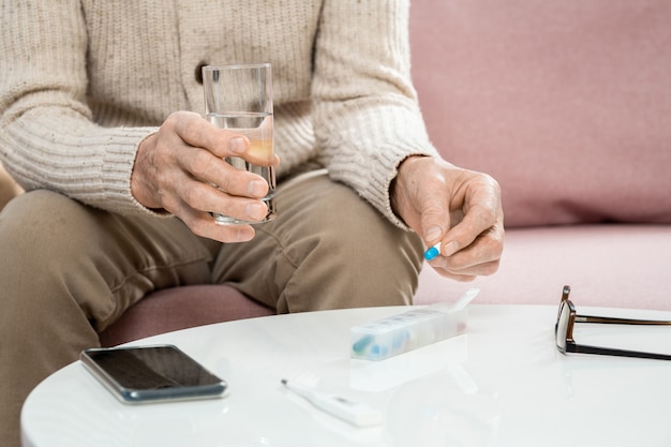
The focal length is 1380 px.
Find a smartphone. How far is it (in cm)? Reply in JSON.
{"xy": [151, 374], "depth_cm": 116.2}
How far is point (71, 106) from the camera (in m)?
1.690
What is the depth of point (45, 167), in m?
1.597
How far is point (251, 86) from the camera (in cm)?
130.7
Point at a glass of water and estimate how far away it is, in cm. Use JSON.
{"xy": [243, 117], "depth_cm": 132.7}
